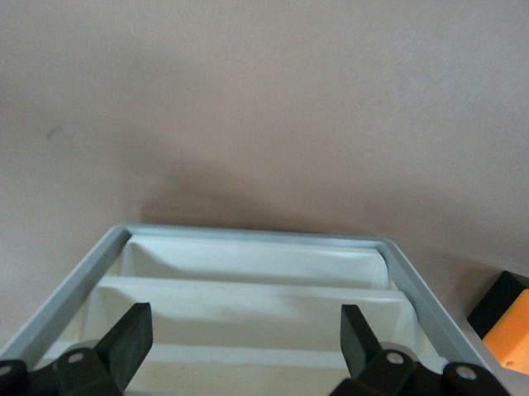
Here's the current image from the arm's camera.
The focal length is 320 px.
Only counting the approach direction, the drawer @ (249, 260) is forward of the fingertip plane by 6.1 inches.
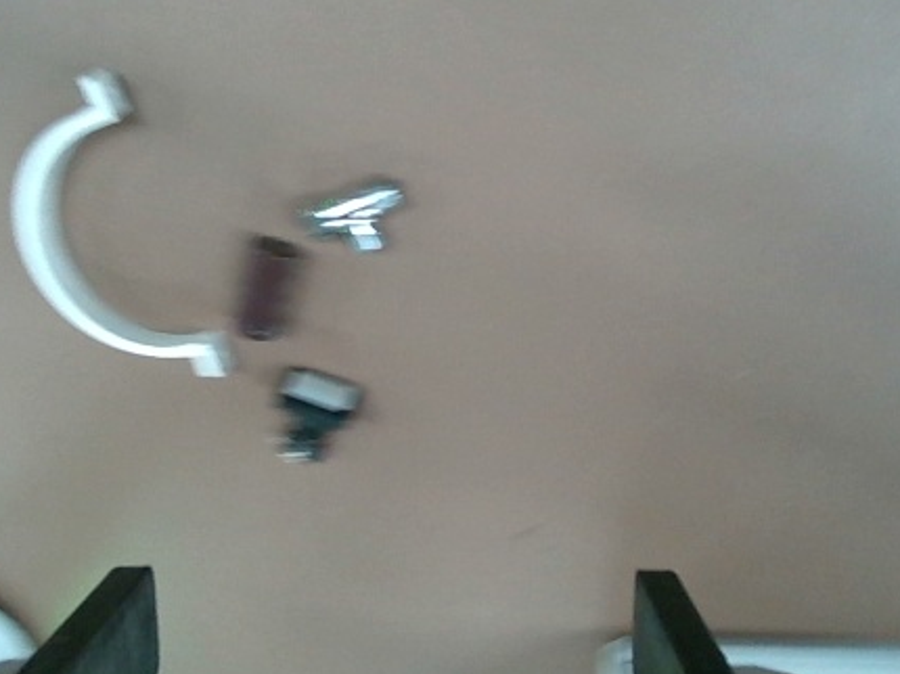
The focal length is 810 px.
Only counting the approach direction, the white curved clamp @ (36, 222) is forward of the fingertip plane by 13.7 inches.
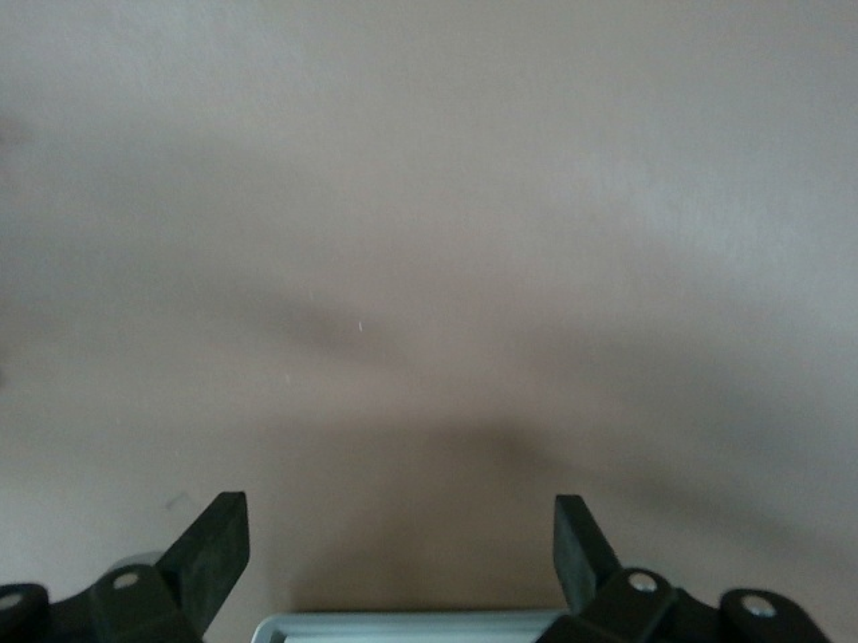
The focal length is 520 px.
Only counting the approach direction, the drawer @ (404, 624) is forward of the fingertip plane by 7.4 inches.
